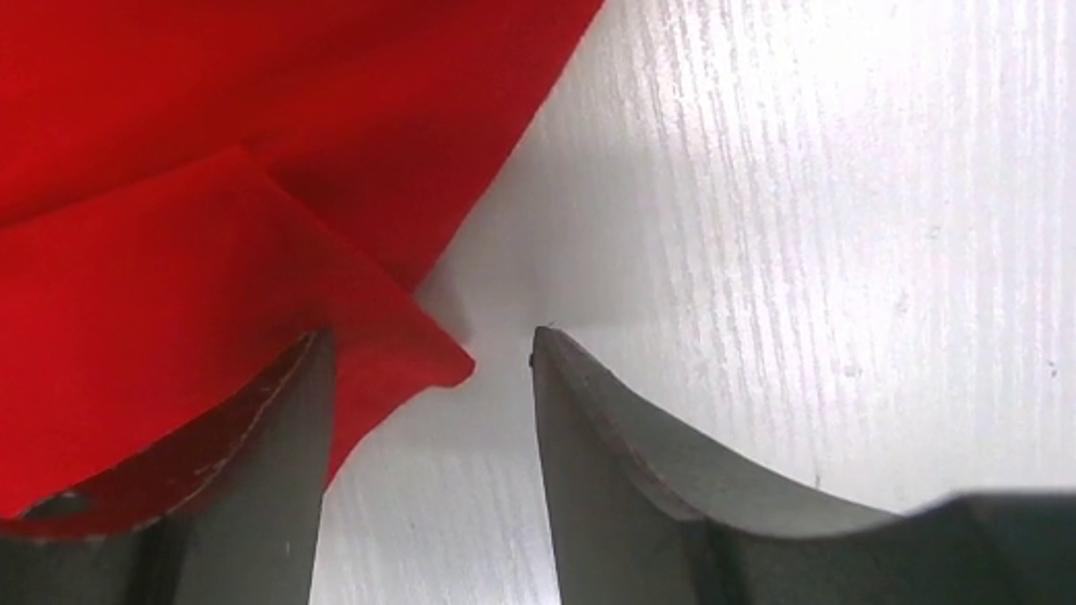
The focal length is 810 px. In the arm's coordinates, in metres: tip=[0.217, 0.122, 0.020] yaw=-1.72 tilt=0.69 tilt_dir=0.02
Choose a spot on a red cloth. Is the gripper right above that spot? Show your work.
Red cloth: at (168, 46)
Going straight down, the gripper lands at: (437, 336)
Gap right in the picture ≈ -0.047 m
Gap up in the picture ≈ 0.055 m
Picture right, in the arm's axes = (cos(yaw), sin(yaw)) = (cos(-1.72), sin(-1.72)) = (-0.149, -0.989)
Picture up, in the arm's axes = (-sin(yaw), cos(yaw)) = (0.989, -0.149)
Move = gap right · picture right + gap up · picture up = -0.047 · (-0.149, -0.989) + 0.055 · (0.989, -0.149) = (0.061, 0.038) m
Target = tip + move = (0.217, 0.122) + (0.061, 0.038) = (0.278, 0.160) m
Distance to move = √(0.061² + 0.038²) = 0.072 m
Lined up (within 0.02 m)? 0.072 ≥ 0.02, so no
